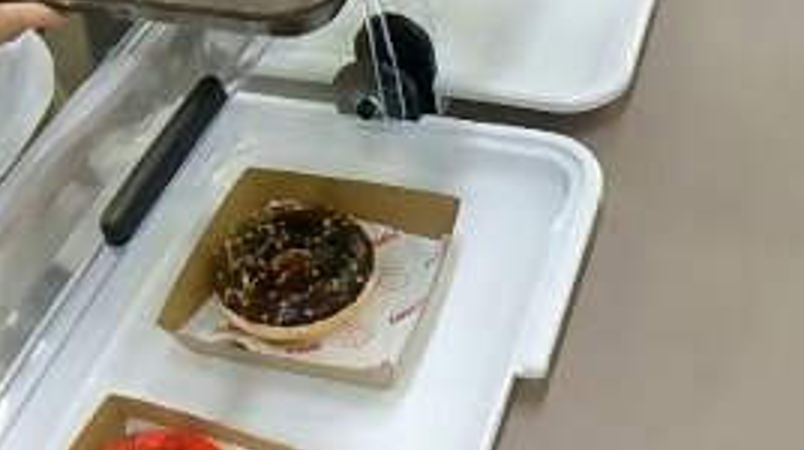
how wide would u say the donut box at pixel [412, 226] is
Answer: 14 cm
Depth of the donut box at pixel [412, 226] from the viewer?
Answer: 65 cm
